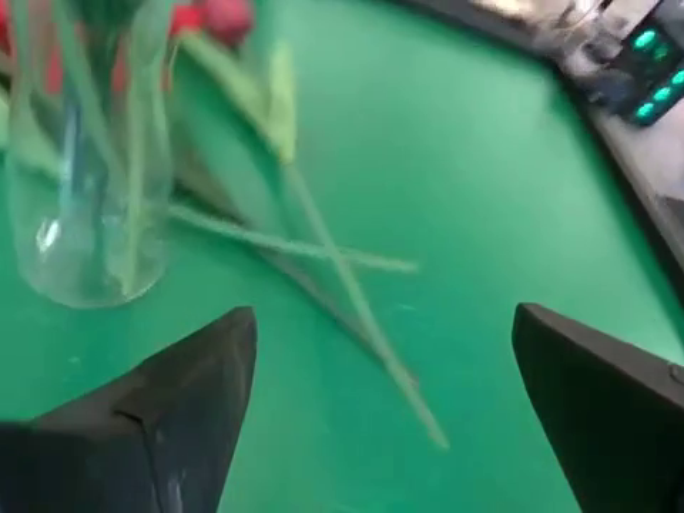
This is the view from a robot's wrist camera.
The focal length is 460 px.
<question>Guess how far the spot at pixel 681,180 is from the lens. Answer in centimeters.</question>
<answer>264.7</answer>
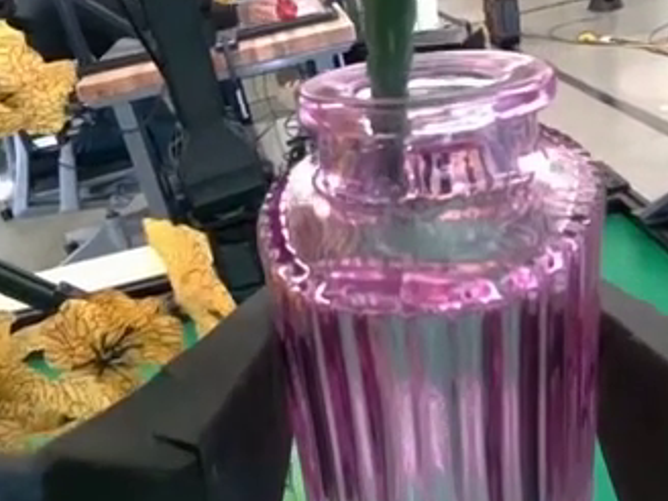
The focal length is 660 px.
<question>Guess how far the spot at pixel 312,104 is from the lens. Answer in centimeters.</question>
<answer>8.4</answer>
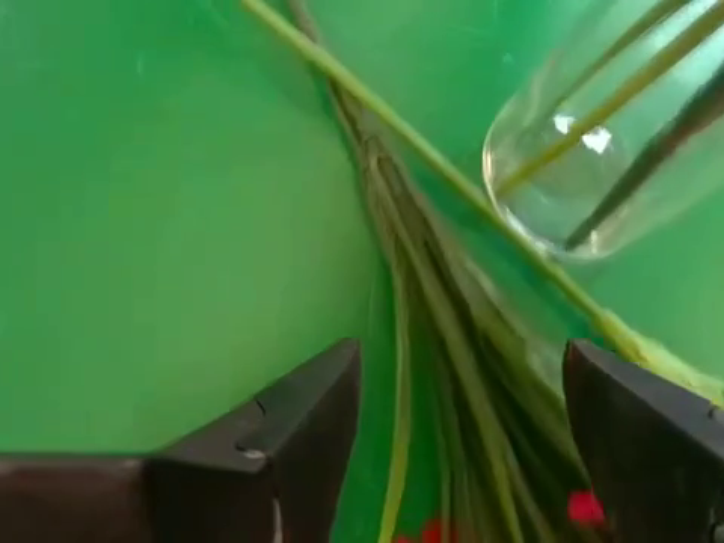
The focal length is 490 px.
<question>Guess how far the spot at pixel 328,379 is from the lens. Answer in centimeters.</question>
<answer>8.2</answer>
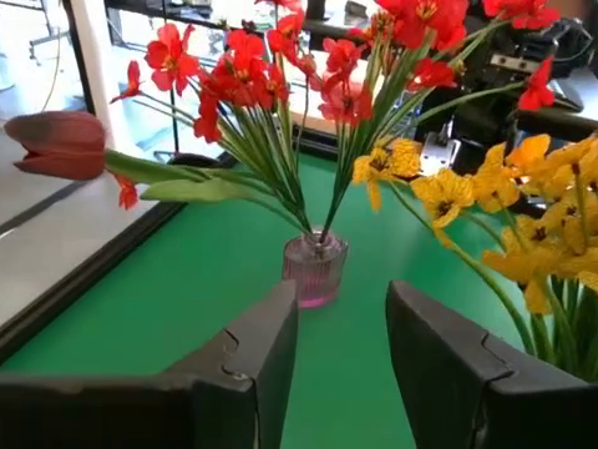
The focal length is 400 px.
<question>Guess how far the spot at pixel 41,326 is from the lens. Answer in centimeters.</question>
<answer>37.6</answer>
